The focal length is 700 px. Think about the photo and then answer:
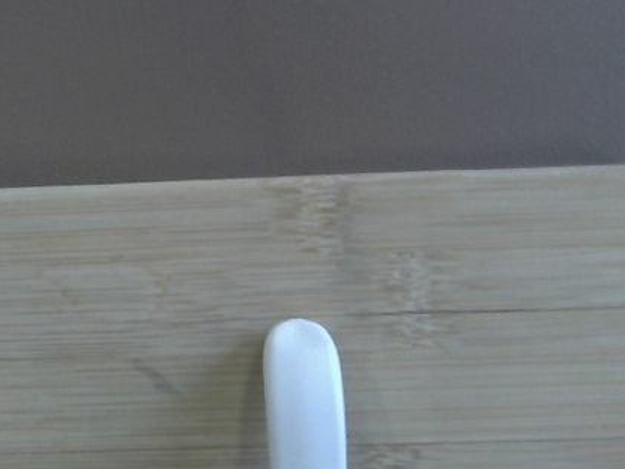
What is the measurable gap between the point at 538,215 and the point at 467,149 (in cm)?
2.6

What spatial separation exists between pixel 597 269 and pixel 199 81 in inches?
4.34

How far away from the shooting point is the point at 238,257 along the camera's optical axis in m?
0.170

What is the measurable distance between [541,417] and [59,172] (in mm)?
136

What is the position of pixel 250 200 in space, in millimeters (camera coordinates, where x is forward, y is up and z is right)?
(170, 8, -15)

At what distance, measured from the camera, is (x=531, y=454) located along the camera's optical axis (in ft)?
0.567

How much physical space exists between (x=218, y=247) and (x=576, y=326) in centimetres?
8.8

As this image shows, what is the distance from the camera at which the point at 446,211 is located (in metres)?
0.173

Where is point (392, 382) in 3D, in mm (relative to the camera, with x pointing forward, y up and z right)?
(171, -35, 19)

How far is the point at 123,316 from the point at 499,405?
0.093 meters

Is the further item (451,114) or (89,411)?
(451,114)

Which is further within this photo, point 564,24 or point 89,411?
point 564,24

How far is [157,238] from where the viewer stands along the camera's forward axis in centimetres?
16.9

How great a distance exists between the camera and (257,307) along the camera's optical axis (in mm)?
170

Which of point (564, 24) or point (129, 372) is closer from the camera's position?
point (129, 372)

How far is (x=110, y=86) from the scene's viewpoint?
0.600ft

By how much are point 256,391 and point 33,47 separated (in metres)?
0.108

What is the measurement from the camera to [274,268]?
0.559ft

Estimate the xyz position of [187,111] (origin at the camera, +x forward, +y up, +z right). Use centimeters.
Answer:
(18.4, 3.3, -3.3)

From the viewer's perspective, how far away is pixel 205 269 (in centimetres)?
17.0

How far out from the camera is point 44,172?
181mm
